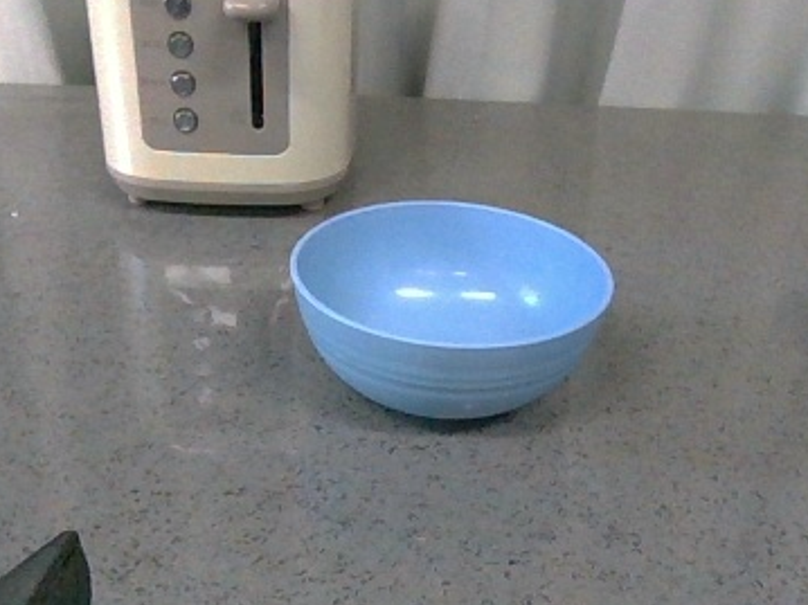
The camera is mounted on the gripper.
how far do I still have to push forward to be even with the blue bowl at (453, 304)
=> around 32.7 centimeters
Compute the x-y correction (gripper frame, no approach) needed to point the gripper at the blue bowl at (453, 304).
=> right 3.3 centimeters, then down 12.2 centimeters
